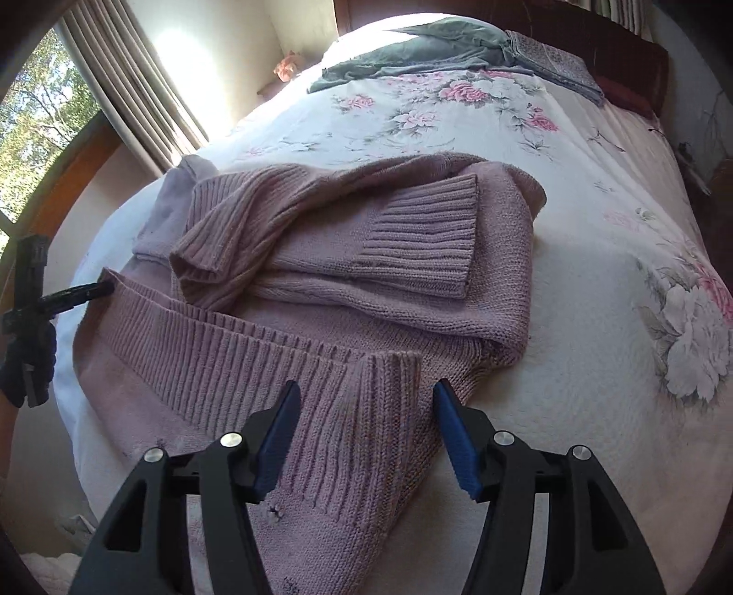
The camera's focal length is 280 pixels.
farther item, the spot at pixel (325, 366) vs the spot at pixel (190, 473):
the spot at pixel (325, 366)
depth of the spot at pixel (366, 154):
486 millimetres
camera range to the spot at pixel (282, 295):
187 millimetres
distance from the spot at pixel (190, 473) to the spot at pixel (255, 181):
215 millimetres
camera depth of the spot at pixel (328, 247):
192 millimetres
